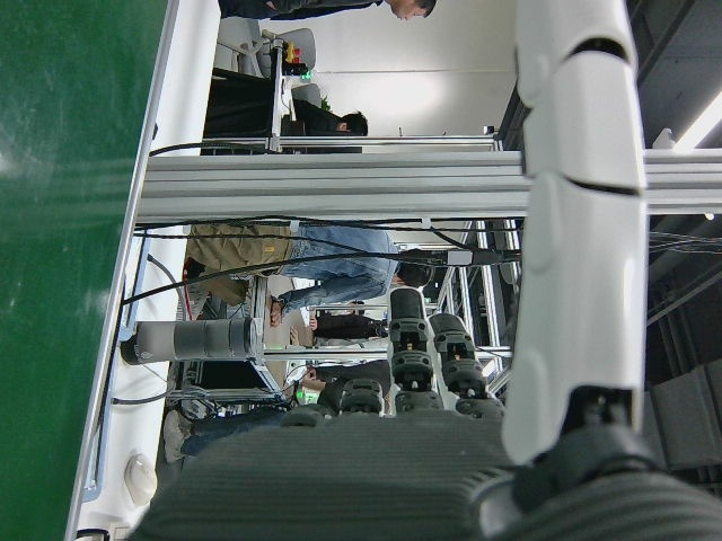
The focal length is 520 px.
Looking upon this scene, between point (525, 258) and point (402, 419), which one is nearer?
point (525, 258)

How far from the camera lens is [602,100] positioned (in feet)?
0.235

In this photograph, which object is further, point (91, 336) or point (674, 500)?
point (91, 336)

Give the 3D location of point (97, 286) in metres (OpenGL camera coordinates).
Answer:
(-0.144, -0.007, -0.284)

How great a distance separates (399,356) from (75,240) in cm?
17.2

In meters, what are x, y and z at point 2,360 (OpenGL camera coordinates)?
(-0.139, -0.033, -0.202)

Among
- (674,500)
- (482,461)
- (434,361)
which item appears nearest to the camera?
(674,500)

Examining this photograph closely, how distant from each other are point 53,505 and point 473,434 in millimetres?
233

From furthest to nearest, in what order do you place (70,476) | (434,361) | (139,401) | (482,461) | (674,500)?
(139,401) > (70,476) > (434,361) > (482,461) > (674,500)

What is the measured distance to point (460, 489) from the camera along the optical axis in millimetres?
77

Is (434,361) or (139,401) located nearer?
(434,361)

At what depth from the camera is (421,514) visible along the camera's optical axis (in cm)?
7.3

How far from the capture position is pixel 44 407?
23.2 cm

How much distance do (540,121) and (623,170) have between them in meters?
0.014

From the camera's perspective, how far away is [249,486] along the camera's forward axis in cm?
8.0

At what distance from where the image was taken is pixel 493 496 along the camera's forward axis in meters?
0.075

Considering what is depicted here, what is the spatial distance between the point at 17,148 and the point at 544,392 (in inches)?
8.95

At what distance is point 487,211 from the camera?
0.502 metres

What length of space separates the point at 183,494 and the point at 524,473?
0.163ft

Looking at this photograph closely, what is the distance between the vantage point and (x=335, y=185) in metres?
0.496

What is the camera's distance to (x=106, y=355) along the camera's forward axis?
29.6cm

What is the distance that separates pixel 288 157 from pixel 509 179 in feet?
0.700

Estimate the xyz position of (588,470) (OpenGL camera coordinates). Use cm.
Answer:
(2.7, -2.4, -6.3)
